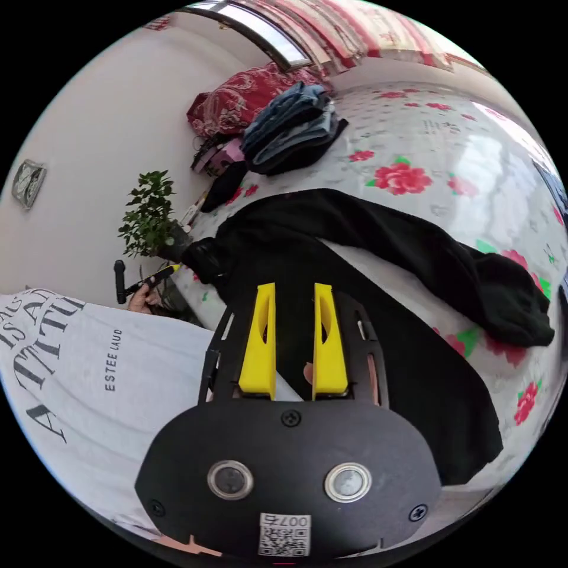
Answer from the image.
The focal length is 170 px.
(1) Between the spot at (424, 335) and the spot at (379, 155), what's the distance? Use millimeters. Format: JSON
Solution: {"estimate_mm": 499}
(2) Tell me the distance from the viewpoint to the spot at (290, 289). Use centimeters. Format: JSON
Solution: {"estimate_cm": 35.5}
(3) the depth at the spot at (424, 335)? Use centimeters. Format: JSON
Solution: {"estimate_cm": 18.7}
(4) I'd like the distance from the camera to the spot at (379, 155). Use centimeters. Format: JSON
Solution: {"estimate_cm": 34.6}
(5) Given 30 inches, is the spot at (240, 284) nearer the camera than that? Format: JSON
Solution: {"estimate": true}
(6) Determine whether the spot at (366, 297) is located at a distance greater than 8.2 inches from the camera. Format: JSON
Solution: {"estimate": true}
